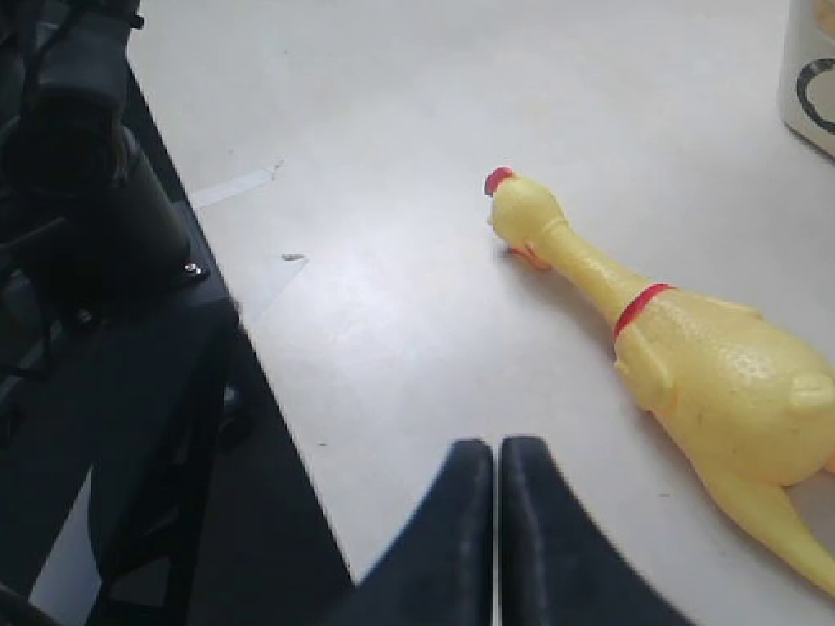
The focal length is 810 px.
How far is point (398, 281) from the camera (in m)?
0.56
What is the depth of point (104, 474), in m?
0.47
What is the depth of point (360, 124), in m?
0.68
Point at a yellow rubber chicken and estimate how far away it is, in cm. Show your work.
Pixel: (741, 395)
Edges: (687, 456), (812, 348)
Size in the image = √((812 − 687)² + (456 − 348)²) = 165 px
Actual size ≈ 8.3 cm
Depth = focal length × actual size ÷ size in the image = 810 × 8.3 ÷ 165 = 40.7 cm
